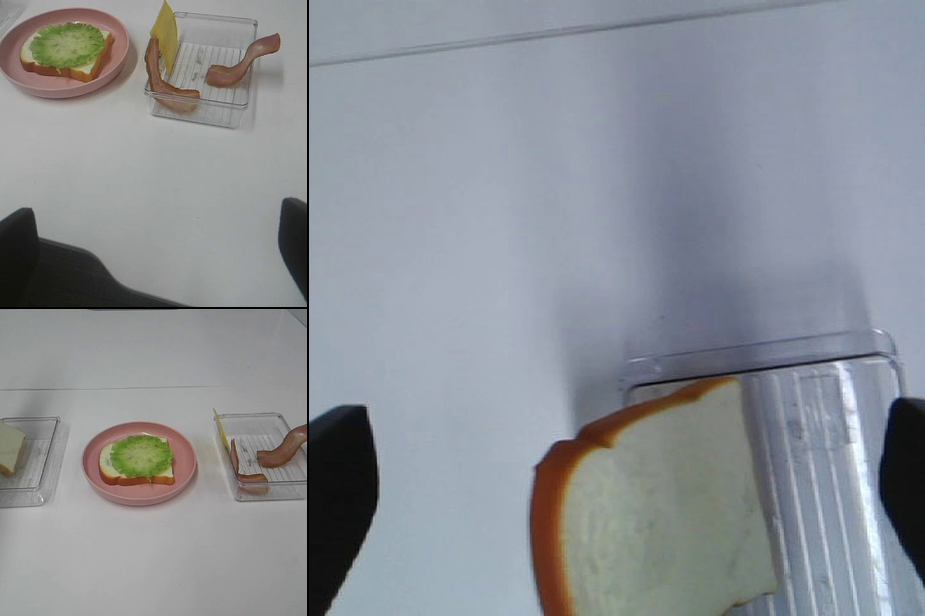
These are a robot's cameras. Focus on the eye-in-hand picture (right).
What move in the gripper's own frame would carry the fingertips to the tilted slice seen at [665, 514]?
Right by 18 mm, down by 120 mm, forward by 120 mm
